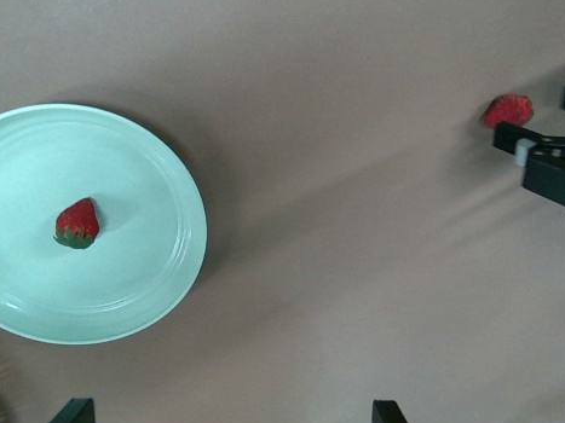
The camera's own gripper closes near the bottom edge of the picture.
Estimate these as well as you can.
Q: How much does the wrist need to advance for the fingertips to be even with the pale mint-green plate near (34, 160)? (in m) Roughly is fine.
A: around 0.19 meters
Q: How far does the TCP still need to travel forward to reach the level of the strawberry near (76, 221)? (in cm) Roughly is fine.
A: around 19 centimeters
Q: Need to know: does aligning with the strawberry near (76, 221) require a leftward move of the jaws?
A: yes
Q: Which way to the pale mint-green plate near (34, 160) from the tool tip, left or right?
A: left
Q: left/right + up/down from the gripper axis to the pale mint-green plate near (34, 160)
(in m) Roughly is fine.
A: left 0.16 meters, up 0.10 meters
